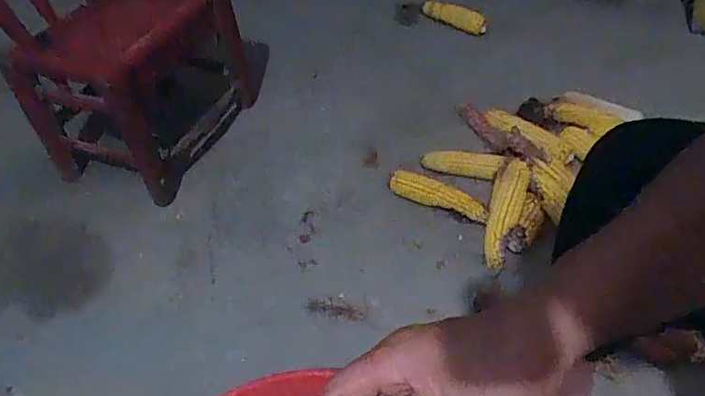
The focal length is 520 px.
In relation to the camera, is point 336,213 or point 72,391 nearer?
point 72,391

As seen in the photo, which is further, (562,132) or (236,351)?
(562,132)

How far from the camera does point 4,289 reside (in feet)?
2.842

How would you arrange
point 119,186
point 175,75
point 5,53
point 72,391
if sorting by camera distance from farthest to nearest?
point 175,75 > point 119,186 > point 5,53 > point 72,391

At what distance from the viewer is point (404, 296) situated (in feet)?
2.798

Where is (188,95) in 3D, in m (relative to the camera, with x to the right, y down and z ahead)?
(-0.389, -0.242, 1.213)

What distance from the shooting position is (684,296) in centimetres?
30.7

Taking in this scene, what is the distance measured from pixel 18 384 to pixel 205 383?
0.289 m

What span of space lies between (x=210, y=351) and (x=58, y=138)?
536 mm

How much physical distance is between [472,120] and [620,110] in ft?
0.984

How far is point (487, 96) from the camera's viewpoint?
1.129 meters

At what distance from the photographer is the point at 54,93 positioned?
92.9cm

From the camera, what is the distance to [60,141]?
1004 millimetres

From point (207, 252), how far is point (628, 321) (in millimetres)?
750

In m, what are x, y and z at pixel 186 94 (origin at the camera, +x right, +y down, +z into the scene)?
(-0.392, -0.245, 1.208)

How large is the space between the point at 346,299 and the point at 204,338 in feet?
0.783

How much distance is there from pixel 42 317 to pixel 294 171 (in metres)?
0.529

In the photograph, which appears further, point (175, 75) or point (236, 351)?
point (175, 75)

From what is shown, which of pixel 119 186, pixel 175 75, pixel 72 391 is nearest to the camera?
pixel 72 391

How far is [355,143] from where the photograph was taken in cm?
106.8

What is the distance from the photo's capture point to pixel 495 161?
1008 mm

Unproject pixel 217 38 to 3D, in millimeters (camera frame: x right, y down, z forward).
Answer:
(-273, -321, 1030)

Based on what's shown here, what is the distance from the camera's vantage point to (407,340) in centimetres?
26.9
